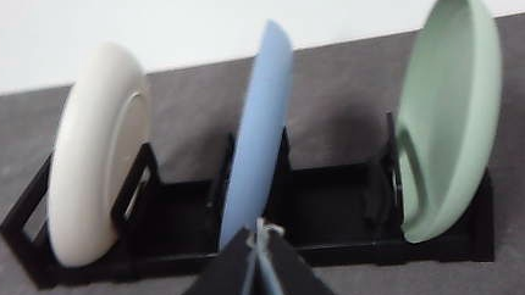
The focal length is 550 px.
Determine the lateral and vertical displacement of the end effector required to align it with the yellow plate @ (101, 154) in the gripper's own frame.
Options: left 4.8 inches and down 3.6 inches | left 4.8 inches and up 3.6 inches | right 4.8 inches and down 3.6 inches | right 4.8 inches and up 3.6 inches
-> left 4.8 inches and down 3.6 inches
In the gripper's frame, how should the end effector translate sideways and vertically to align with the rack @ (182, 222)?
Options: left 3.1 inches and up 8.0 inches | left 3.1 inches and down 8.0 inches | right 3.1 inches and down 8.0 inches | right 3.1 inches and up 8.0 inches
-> left 3.1 inches and down 8.0 inches
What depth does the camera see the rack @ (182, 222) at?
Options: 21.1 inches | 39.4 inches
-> 21.1 inches
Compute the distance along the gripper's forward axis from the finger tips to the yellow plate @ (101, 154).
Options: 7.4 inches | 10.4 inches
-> 10.4 inches
